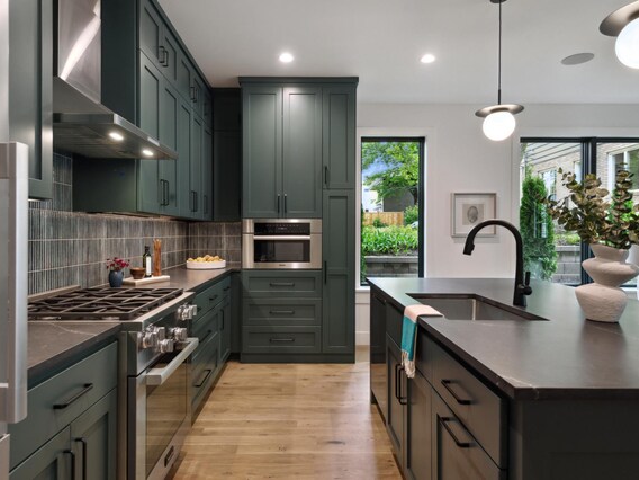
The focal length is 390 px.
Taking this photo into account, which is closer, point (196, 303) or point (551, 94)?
point (196, 303)

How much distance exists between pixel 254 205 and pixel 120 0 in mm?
1903

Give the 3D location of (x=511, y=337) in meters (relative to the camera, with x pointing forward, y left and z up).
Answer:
(1.22, -0.59, -0.30)

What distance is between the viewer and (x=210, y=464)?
2.06m

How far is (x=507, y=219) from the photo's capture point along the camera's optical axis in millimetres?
4592

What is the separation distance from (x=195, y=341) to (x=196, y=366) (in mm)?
662

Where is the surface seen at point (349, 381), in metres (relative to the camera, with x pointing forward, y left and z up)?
(3.28, -0.25, -1.19)

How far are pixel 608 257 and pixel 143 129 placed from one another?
235cm

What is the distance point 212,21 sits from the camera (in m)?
2.75

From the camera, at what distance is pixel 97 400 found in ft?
4.19

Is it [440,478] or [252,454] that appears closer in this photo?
[440,478]

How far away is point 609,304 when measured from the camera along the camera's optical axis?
1.41m

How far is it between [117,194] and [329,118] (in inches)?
84.9

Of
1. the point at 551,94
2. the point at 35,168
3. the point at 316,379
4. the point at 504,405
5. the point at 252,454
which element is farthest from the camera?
the point at 551,94

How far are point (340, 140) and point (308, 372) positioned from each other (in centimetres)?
217

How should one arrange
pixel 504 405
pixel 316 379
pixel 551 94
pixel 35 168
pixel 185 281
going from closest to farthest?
pixel 504 405
pixel 35 168
pixel 185 281
pixel 316 379
pixel 551 94

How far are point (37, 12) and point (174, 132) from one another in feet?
5.33

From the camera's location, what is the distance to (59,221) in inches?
79.4

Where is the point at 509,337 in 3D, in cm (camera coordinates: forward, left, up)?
(121, -58, -30)

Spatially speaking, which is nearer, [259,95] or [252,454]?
[252,454]

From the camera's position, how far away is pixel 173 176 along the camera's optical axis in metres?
2.82

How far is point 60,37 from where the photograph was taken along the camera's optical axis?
5.36 ft

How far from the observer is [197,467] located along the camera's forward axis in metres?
2.03
